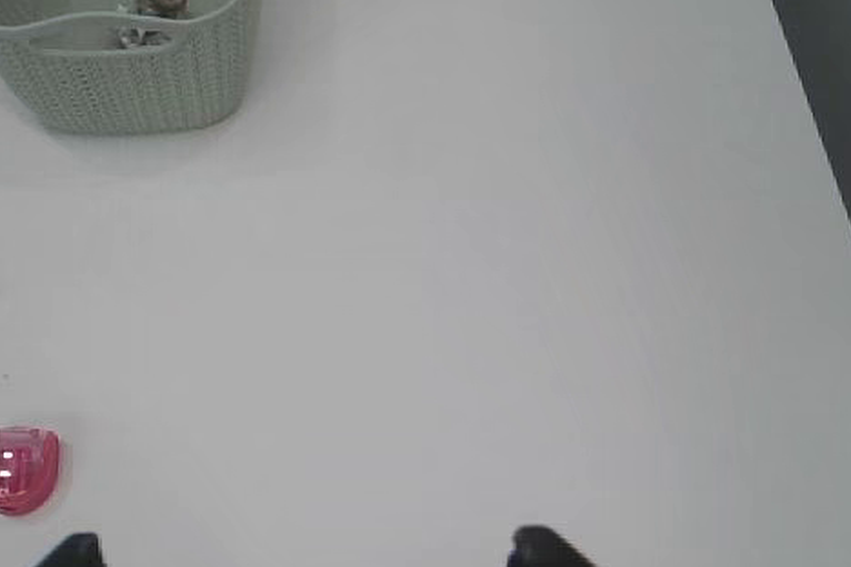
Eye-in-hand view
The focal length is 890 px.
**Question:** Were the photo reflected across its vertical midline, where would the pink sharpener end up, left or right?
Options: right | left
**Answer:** right

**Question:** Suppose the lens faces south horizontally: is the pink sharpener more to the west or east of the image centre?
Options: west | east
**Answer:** east

